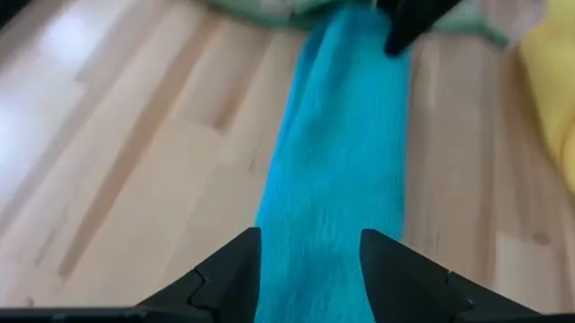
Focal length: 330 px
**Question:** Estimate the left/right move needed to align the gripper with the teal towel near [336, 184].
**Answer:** Right by 0.7 inches.

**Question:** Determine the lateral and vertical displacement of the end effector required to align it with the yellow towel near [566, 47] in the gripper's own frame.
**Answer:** Right by 7.6 inches / up by 2.7 inches.

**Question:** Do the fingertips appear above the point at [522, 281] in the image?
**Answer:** Yes.

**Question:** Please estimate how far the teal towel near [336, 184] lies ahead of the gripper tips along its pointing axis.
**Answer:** 3.4 inches.

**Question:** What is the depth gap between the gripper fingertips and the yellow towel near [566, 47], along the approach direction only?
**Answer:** 6.4 inches.

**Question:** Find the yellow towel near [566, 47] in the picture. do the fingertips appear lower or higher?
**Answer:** Lower.

